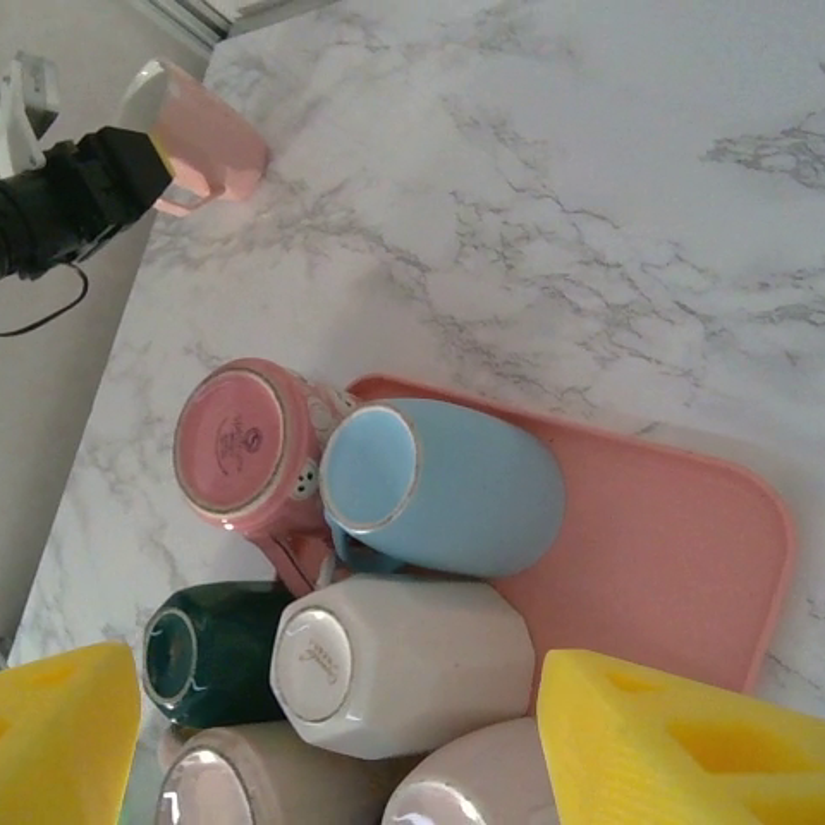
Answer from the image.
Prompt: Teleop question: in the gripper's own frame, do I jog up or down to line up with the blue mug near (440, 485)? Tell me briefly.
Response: Go down.

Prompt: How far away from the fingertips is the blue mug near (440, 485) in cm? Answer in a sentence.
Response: The gap from the gripper tips to the blue mug near (440, 485) is around 18.9 centimetres.

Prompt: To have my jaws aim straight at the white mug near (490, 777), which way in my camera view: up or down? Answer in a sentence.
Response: In the camera picture, the vertical way to aim at the white mug near (490, 777) is down.

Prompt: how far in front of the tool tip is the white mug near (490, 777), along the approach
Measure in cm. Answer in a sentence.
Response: Ignoring sideways offset, the white mug near (490, 777) is ahead of the fingertips along the tool axis by 9.1 centimetres.

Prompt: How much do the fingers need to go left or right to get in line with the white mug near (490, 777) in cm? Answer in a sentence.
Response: I need to move sideways to line up with the white mug near (490, 777), and the move is 5.2 centimetres right.

